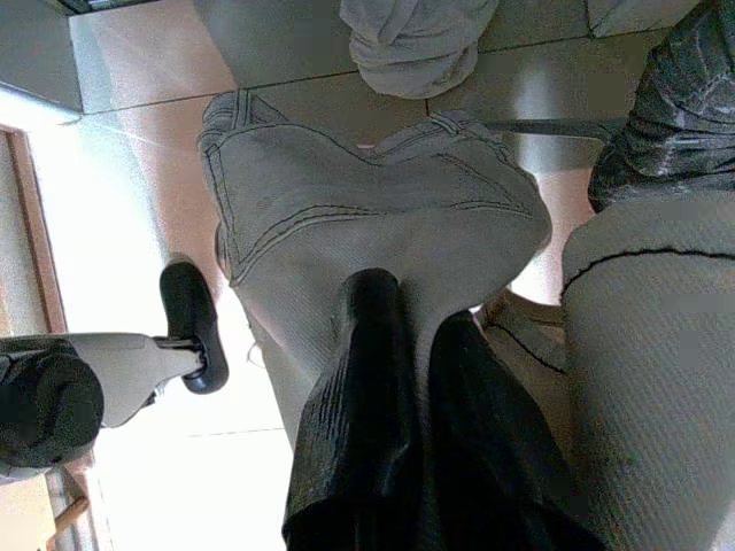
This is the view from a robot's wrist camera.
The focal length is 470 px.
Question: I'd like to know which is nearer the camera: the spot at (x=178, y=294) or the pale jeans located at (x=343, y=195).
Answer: The pale jeans located at (x=343, y=195).

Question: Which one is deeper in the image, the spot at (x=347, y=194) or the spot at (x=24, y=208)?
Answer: The spot at (x=24, y=208).

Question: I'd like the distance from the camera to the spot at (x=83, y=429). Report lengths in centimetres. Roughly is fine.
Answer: 35 centimetres.

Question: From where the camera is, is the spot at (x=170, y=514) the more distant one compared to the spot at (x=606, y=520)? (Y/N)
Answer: Y.

